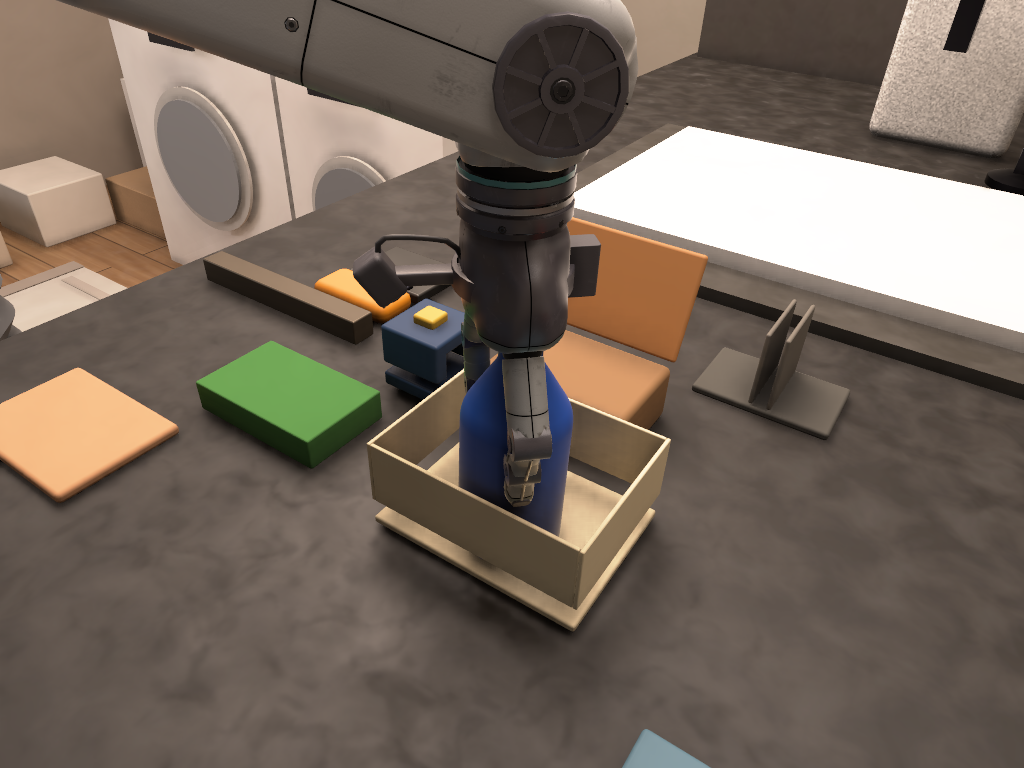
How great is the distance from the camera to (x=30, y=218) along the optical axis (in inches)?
111.01

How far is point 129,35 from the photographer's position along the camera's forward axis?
90.87 inches

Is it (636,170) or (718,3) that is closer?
(636,170)

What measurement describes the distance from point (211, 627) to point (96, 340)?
377mm

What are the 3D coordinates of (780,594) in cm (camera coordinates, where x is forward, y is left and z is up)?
(47.5, -17.5, -13.7)

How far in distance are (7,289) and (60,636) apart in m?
2.63

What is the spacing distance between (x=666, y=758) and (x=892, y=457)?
340 millimetres

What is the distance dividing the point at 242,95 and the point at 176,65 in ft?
0.97

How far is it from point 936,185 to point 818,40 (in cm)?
81.3

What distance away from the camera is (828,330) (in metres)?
0.73

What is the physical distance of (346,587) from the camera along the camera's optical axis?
18.43 inches

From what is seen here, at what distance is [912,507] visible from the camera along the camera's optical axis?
0.54m

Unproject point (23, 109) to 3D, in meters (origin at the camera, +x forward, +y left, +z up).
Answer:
(3.020, 2.022, 1.136)

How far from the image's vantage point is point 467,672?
42.2cm

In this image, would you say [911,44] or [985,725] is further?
[911,44]

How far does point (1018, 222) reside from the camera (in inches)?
35.89

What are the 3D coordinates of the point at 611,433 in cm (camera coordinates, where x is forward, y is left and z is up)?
(50.6, -6.9, -3.4)

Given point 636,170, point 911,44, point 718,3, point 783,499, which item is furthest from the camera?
point 718,3

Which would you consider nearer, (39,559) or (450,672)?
(450,672)

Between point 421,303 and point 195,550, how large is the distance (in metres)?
0.27

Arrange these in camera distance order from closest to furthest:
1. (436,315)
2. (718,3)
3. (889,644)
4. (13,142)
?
(889,644)
(436,315)
(718,3)
(13,142)

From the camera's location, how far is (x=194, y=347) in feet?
2.25

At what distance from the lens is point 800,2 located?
162.9 cm
